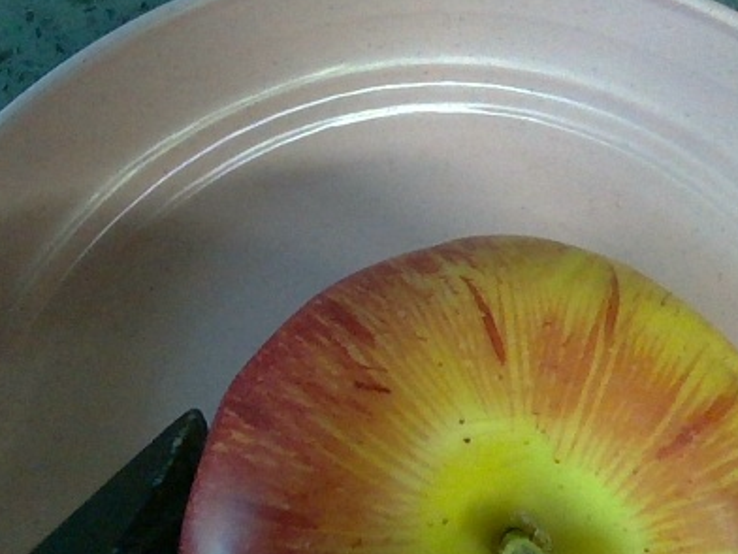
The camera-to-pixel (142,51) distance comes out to 126 mm.
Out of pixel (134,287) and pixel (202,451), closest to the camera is pixel (202,451).
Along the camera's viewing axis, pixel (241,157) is 138 mm out.
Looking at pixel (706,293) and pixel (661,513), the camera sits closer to pixel (661,513).
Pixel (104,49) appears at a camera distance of 125 mm.
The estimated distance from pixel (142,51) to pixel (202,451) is 73 mm.
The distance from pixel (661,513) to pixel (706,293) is 80 mm.
